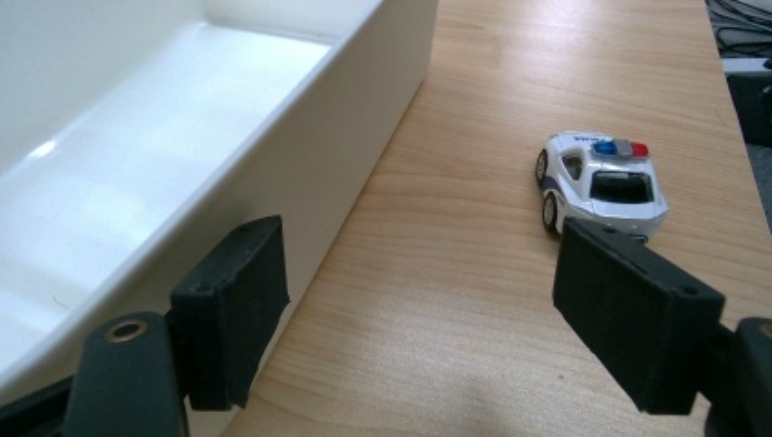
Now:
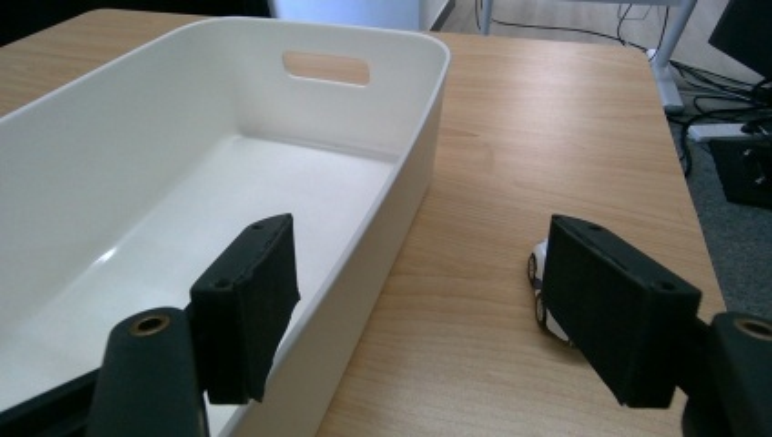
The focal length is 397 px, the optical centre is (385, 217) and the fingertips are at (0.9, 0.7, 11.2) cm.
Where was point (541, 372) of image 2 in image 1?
[544, 279]
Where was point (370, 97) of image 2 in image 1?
out of view
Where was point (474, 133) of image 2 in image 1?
[479, 26]
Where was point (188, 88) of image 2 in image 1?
out of view
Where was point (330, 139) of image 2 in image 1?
[310, 27]
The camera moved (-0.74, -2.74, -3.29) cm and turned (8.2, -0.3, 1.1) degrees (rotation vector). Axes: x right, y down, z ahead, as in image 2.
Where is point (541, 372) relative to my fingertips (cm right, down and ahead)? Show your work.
Match in image 1: (544, 279)
Lens distortion: small
With the camera's turn undone = (544, 279) rotated by (-8.2, 0.3, -1.1) degrees = (553, 336)
Parallax in y = 336 − 372 = -36 px
Pixels from centre = 336 − 217 = 119 px
Depth = (focal length × move down − pixels from centre × move ahead) / parallax = (397 × (-2.74) − 119 × (-3.29)) / (-36) = (-1087.78 − (-391.51)) / (-36) = -696.27 / (-36) = 19.3 cm
Right of the camera = (x − centre x) × depth / focal length = (541 − 385) × 19.3 / 397 = 7.6 cm
Down from the camera = (y − centre y) × depth / focal length = (372 − 217) × 19.3 / 397 = 7.5 cm
Offset = (right, down, depth) − fingertips = (7.6, 7.5, 19.3) − (0.9, 0.7, 11.2) = (6.7, 6.8, 8.1) cm
If I closed now, would that point be between the fingertips? no
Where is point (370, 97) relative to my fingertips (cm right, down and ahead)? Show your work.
Match in image 1: out of view, so can't triangulate
Depth by eye ≈ 29.3 cm
Right of the camera = (x − centre x) × depth / focal length = (370 − 385) × 29.3 / 397 = -1.1 cm
Down from the camera = (y − centre y) × depth / focal length = (97 − 217) × 29.3 / 397 = -8.9 cm
Offset = (right, down, depth) − fingertips = (-1.1, -8.9, 29.3) − (0.9, 0.7, 11.2) = (-2.0, -9.6, 18.1) cm
If I closed now, would that point be between the fingertips? no
